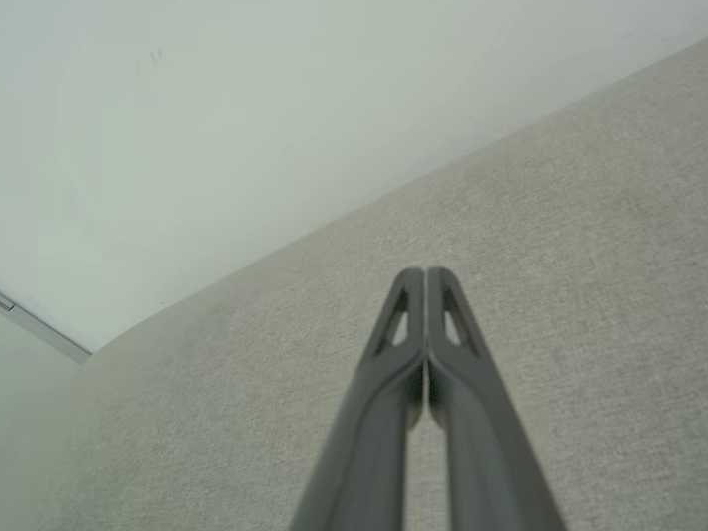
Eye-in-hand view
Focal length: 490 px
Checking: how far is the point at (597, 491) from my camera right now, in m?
The depth of the point at (597, 491) is 0.186 meters.
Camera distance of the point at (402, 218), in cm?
The z-distance from the camera to the point at (402, 218) is 44.7 centimeters.
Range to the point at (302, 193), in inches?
From the viewpoint of this photo, the point at (302, 193) is 30.3 inches away.
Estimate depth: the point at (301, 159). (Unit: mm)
The camera is separated from the point at (301, 159) by 733 millimeters.
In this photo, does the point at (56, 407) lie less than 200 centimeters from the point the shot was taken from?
Yes.
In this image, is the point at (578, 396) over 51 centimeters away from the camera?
No.
